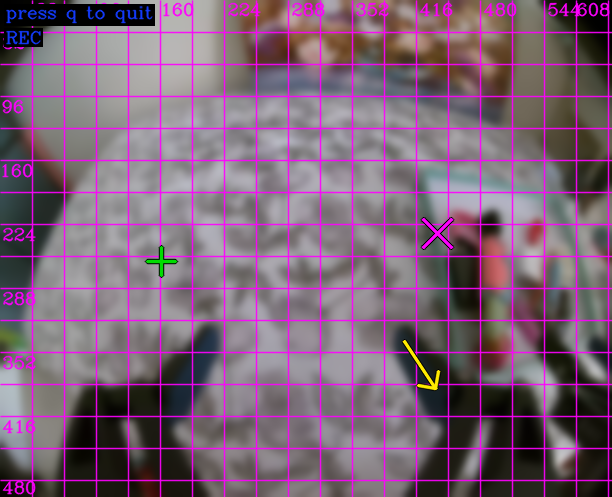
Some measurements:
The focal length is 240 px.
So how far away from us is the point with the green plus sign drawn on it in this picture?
about 252 millimeters
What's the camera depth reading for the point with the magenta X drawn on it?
about 206 millimeters
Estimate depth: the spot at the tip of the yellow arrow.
about 66 millimeters
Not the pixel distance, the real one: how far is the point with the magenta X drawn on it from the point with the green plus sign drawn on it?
about 313 millimeters
